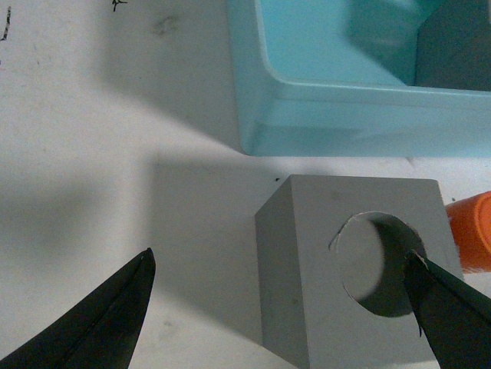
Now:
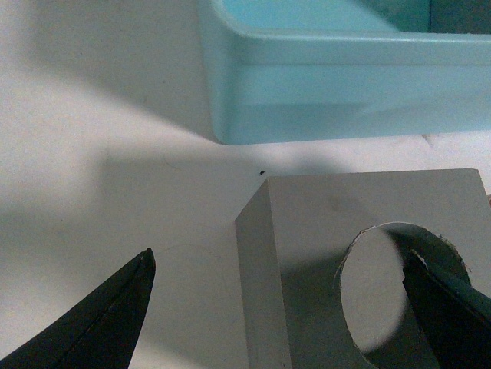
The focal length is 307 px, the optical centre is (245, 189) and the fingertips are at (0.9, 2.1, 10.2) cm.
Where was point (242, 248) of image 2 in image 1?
[261, 232]
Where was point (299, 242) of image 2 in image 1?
[310, 219]
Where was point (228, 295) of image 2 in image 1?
[247, 271]
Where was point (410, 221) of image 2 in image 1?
[387, 212]
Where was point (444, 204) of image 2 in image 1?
[412, 202]
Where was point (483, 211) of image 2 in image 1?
[438, 208]
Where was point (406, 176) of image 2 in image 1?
[386, 181]
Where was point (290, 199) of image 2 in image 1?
[305, 190]
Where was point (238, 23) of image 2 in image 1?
[279, 74]
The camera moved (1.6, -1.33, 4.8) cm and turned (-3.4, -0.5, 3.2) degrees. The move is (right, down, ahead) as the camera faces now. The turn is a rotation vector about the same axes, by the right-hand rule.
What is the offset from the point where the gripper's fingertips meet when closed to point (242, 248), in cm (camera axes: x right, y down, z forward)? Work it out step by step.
Match in image 1: (261, 232)
Lens distortion: small
Corrected for the turn = (261, 232) rotated by (3.4, 0.5, -3.2) degrees = (265, 213)
Shift in y = 213 - 248 = -35 px
Pixels from centre = 213 - 189 = 24 px
Depth = (focal length · move down - pixels from centre · move ahead) / shift = (307 · (-1.33) - 24 · 4.8) / (-35) = (-408.31 - 115.2) / (-35) = -523.51 / (-35) = 15.0 cm
Right of the camera = (x - centre x) · depth / focal length = (242 - 245) · 15.0 / 307 = -0.1 cm
Down from the camera = (y - centre y) · depth / focal length = (248 - 189) · 15.0 / 307 = 2.9 cm
Offset = (right, down, depth) - fingertips = (-0.1, 2.9, 15.0) - (0.9, 2.1, 10.2) = (-1.0, 0.8, 4.8) cm
Between the fingers? no
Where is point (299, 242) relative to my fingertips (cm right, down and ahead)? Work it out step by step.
Match in image 1: (310, 219)
Lens distortion: small
Corrected for the turn = (310, 219) rotated by (3.4, 0.5, -3.2) degrees = (314, 197)
Shift in y = 197 - 242 = -45 px
Pixels from centre = 197 - 189 = 8 px
Depth = (focal length · move down - pixels from centre · move ahead) / shift = (307 · (-1.33) - 8 · 4.8) / (-45) = (-408.31 - 38.4) / (-45) = -446.71 / (-45) = 9.9 cm
Right of the camera = (x - centre x) · depth / focal length = (299 - 245) · 9.9 / 307 = 1.7 cm
Down from the camera = (y - centre y) · depth / focal length = (242 - 189) · 9.9 / 307 = 1.7 cm
Offset = (right, down, depth) - fingertips = (1.7, 1.7, 9.9) - (0.9, 2.1, 10.2) = (0.8, -0.4, -0.3) cm
Between the fingers? yes
